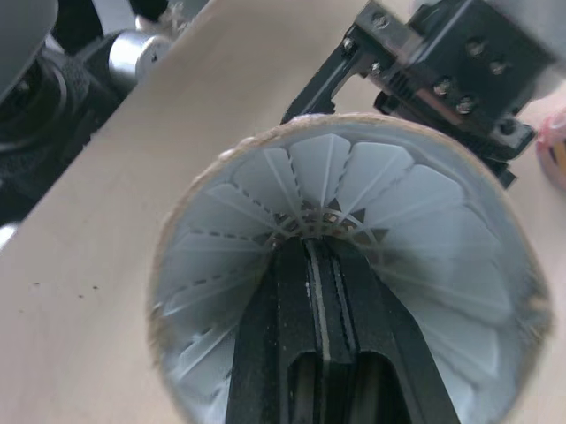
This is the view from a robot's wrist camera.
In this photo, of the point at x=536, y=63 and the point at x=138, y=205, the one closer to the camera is the point at x=536, y=63.
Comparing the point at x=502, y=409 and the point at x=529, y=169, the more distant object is the point at x=529, y=169.
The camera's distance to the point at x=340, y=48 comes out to 11.6 cm.
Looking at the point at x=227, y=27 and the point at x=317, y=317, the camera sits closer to the point at x=317, y=317.
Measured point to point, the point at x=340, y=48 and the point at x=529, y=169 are 19.5 cm apart.
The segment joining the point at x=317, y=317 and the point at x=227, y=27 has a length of 23.9 cm.
